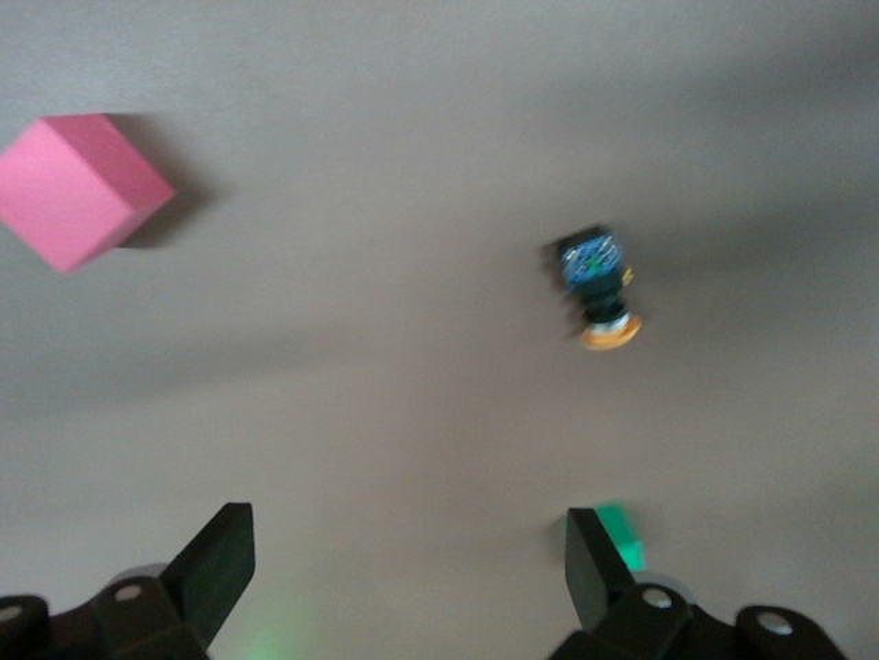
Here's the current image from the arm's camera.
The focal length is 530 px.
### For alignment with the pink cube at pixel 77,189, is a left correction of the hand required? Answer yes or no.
yes

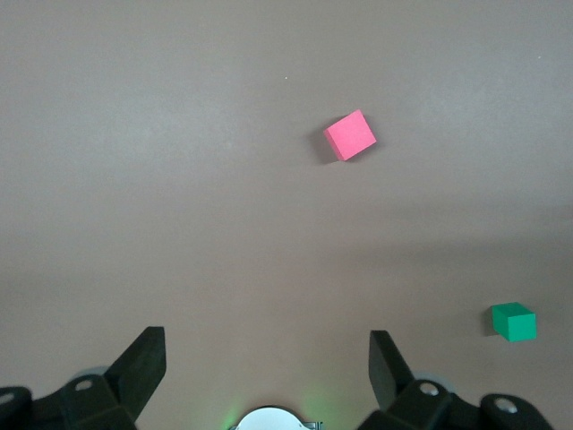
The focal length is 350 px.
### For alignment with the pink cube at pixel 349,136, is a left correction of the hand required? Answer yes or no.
no

